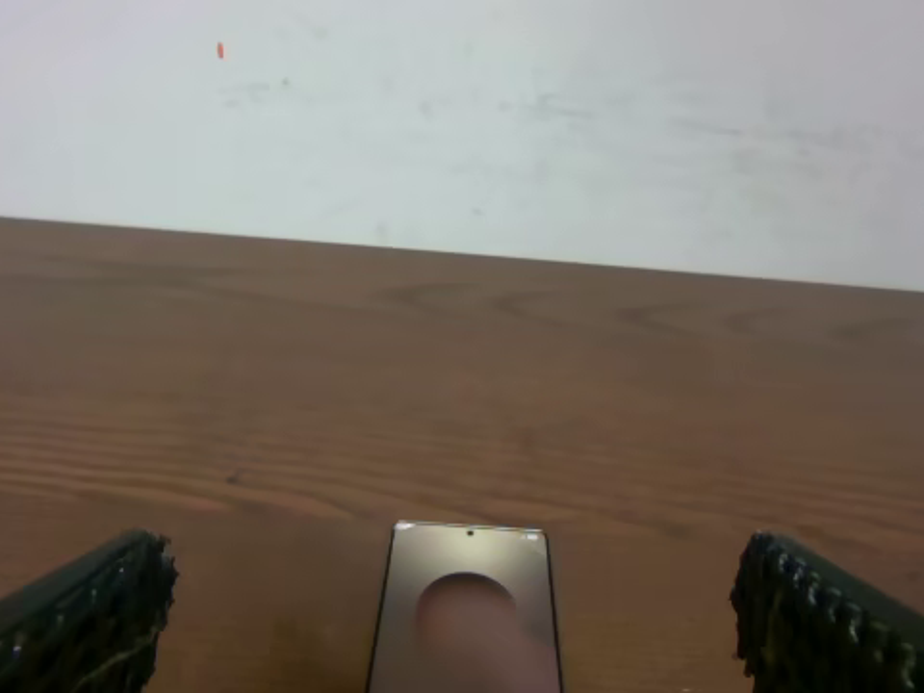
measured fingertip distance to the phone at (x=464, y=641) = 19.6 centimetres
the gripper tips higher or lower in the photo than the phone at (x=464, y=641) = higher
